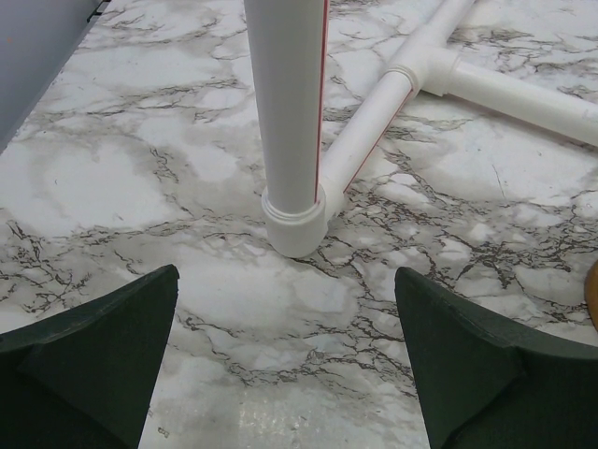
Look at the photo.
The spot at (538, 96) sits deeper in the scene than the spot at (155, 322), by 5.3 inches.
Seen from the camera, the spot at (154, 303) lies at a depth of 5.0 inches.
Seen from the camera, the spot at (23, 355) lies at a depth of 2.6 inches.
The camera is separated from the spot at (81, 298) by 8.3 inches.
The spot at (382, 55) sits 13.2 inches from the camera.
The 3D distance between the spot at (237, 189) and the spot at (23, 355) comes to 7.6 inches.
